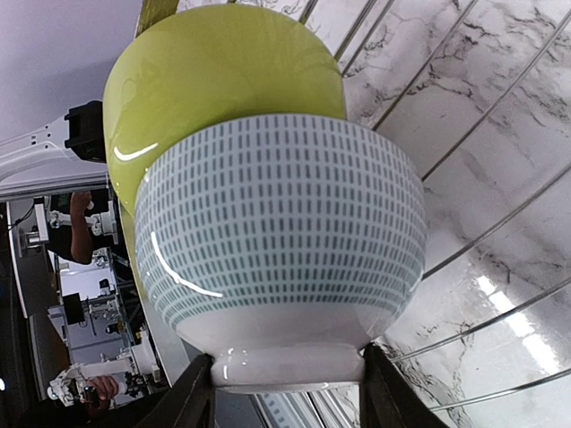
- the depth at the lime bowl at x=223, y=72, in inches? No need to be exact. Leave out the unit.
= 3
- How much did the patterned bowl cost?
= The photo can't tell us what the bowl cost.
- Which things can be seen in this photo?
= Two bowls, gripper fingers, metal wires, marbled surface, robotic equipment, part of a person
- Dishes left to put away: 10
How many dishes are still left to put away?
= 10 dishes
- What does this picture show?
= A gripper's dark fingers are at the base of a pale bowl with a pattern of small dashes, next to a yellow-green bowl and metal wires over a marbled surface.
